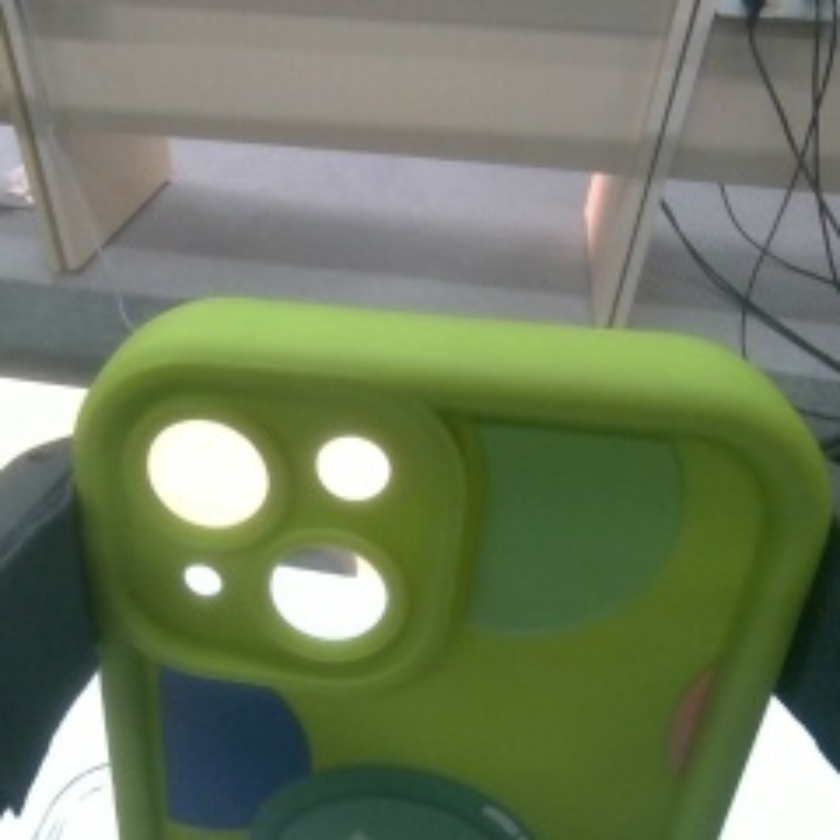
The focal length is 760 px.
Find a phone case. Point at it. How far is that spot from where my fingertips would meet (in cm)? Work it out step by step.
Where the fingertips would meet: pixel (403, 465), depth ≈ 11.2 cm
Phone case: pixel (460, 526), depth ≈ 7.8 cm
Ahead = object depth − fingertip depth = 7.8 − 11.2 = -3.4 cm
Right of the fingertips ≈ 0.3 cm
Down from the fingertips ≈ 0.4 cm
Total distance = √(ahead² + right² + down²) = √((-3.4)² + 0.3² + 0.4²) = 3.4 cm
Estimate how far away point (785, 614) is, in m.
0.078
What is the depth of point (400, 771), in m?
0.089
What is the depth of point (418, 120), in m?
1.358
